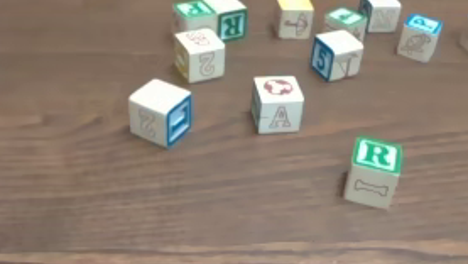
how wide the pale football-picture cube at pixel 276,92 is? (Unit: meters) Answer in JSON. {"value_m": 0.035}
